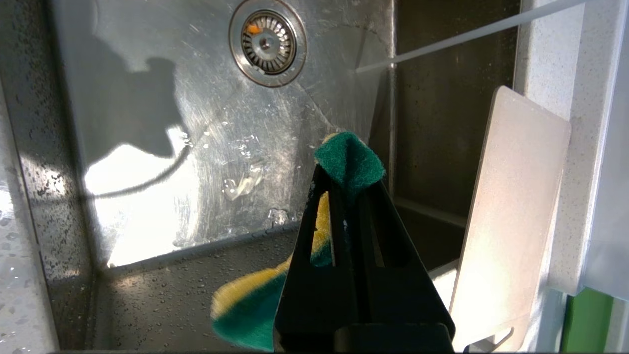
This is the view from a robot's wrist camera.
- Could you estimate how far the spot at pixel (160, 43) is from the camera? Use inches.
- Roughly 14.5 in.
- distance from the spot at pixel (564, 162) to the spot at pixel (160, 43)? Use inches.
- That's roughly 24.2 in.
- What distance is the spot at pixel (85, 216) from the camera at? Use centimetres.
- Looks like 34.5 cm.
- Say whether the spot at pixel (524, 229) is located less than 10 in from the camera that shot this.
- no
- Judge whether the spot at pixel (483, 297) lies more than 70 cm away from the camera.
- no
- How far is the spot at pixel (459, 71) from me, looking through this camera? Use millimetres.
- 477 mm.
